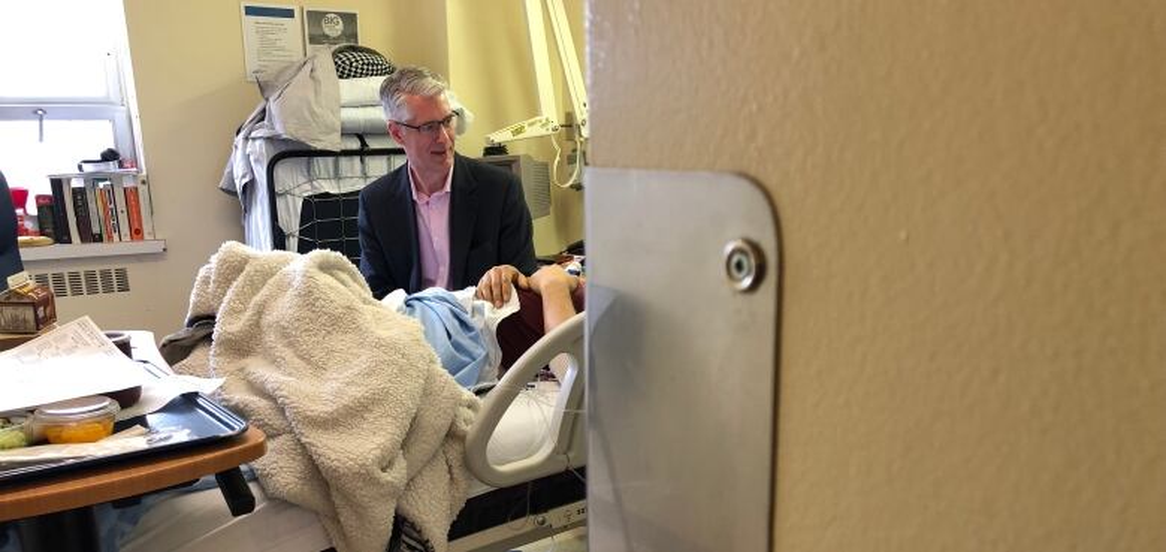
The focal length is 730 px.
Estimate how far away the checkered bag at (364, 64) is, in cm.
266.8
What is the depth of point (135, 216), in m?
2.605
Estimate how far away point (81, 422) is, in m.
0.850
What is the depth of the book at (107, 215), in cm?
256.1
